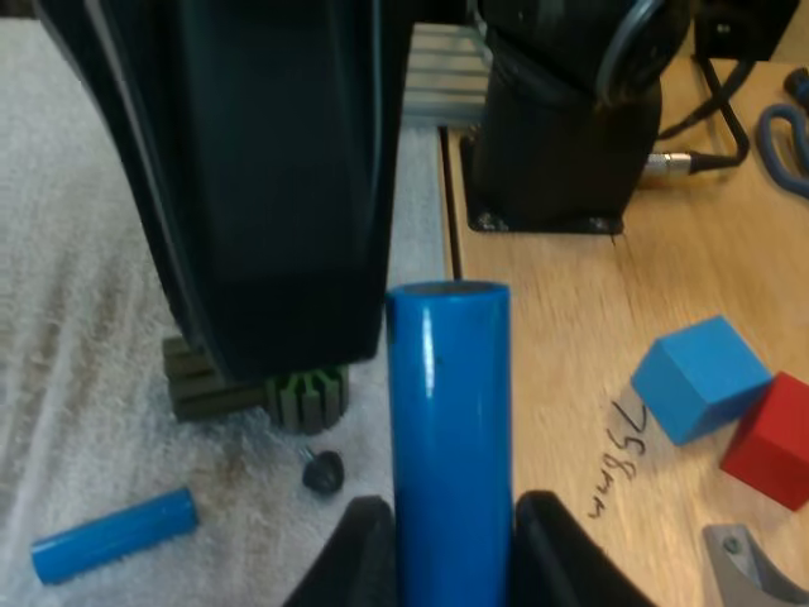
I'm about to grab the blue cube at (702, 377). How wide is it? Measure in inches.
2 inches
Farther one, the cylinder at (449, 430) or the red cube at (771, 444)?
the red cube
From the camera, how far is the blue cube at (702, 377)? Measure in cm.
36 centimetres
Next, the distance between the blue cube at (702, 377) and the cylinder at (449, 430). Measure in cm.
30 centimetres
